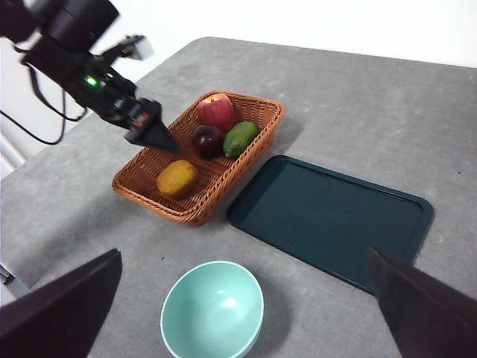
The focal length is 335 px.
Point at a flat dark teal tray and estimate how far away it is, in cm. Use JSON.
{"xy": [330, 219], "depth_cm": 48.8}
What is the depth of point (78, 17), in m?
0.38
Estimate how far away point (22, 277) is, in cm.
54.0
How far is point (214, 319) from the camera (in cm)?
42.2
